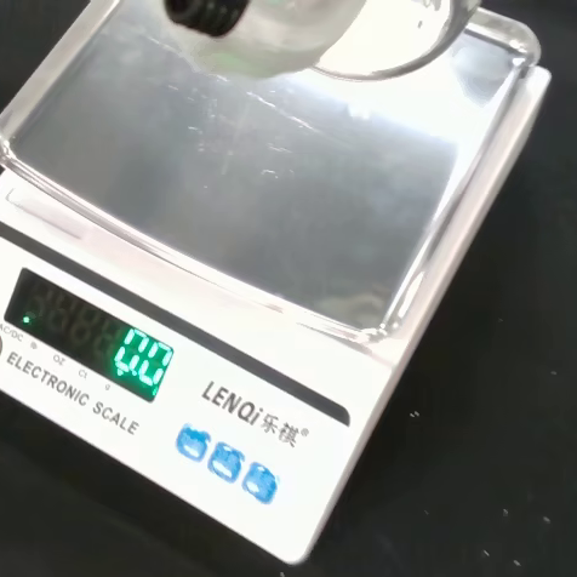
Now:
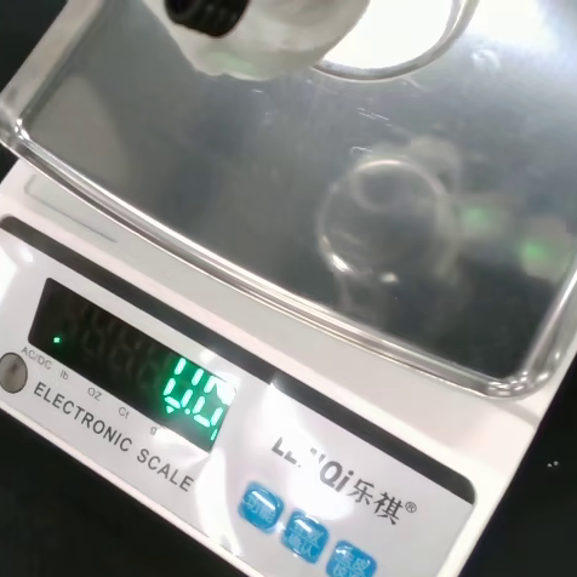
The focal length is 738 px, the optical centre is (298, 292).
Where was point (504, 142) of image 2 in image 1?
[371, 169]
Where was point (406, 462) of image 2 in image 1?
[301, 398]
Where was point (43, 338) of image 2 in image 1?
[16, 317]
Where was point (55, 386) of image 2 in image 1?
[25, 355]
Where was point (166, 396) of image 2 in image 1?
[117, 362]
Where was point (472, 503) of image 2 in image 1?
[347, 425]
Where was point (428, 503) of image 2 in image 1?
[317, 428]
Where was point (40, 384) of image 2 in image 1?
[13, 354]
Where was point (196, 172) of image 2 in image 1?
[146, 186]
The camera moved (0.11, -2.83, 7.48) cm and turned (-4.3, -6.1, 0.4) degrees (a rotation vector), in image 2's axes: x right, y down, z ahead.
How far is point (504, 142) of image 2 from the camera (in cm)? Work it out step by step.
In image 1: (371, 169)
Lens distortion: small
With the camera's turn undone = (371, 169) rotated by (4.3, 6.1, -0.4) degrees = (452, 108)
Disparity in x = 452 - 504 = -52 px
Pixels from centre = 452 - 298 = 154 px
Depth = (focal length * move right - pixels from centre * move ahead) / disparity = (738 * 0.11 - 154 * 7.48) / (-52) = (81.18 - 1151.92) / (-52) = -1070.74 / (-52) = 20.6 cm
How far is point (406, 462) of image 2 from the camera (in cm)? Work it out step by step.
In image 1: (301, 398)
Lens distortion: small
With the camera's turn undone = (301, 398) rotated by (4.3, 6.1, -0.4) degrees = (380, 342)
Disparity in y = 342 - 462 = -120 px
Pixels from centre = 342 - 292 = 50 px
Depth = (focal length * move down - pixels from centre * move ahead) / disparity = (738 * (-2.83) - 50 * 7.48) / (-120) = (-2088.54 - 374) / (-120) = -2462.54 / (-120) = 20.5 cm
